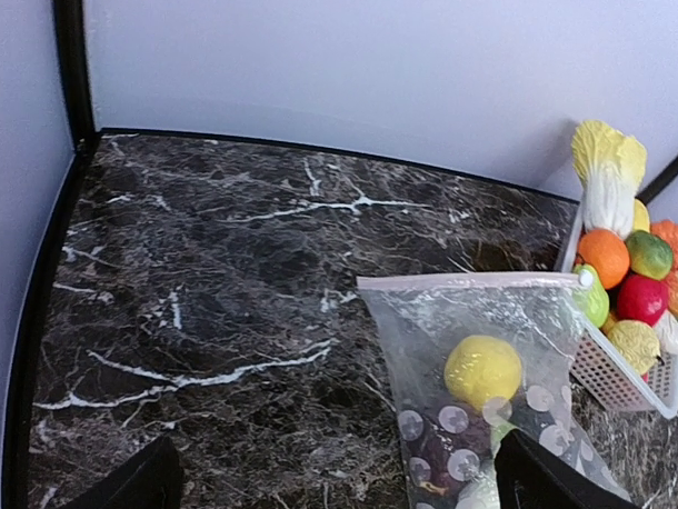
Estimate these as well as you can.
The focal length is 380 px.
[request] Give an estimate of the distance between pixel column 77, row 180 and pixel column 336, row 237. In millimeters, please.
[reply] ~324 millimeters
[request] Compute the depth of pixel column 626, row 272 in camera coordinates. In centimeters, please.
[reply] ~40.9 centimeters
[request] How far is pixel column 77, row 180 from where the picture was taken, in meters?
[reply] ~0.377 meters
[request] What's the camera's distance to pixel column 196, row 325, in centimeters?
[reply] ~33.0 centimeters
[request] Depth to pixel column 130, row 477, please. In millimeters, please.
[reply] ~67 millimeters
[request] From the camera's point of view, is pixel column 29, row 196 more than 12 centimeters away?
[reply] yes
